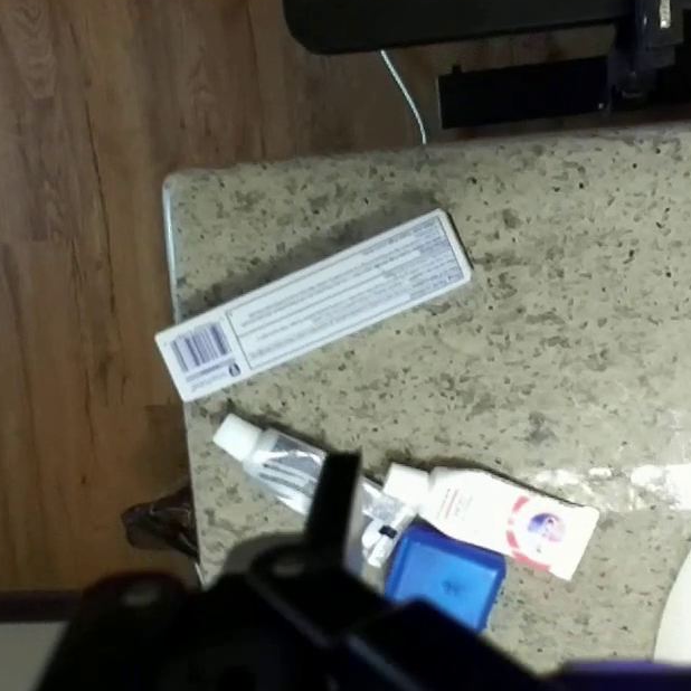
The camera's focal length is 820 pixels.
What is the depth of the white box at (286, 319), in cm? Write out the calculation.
Actual size ~ 14.4 cm
Opposite edges: (168, 371), (459, 243)
Size in the image = sqrt((459 - 168)**2 + (371 - 243)**2) = 318 px
Distance from the camera = focal length * actual size / size in the image = 820 * 14.4 / 318 = 37.1 cm
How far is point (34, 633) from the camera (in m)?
1.260
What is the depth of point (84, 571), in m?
1.376
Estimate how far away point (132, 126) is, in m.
1.242
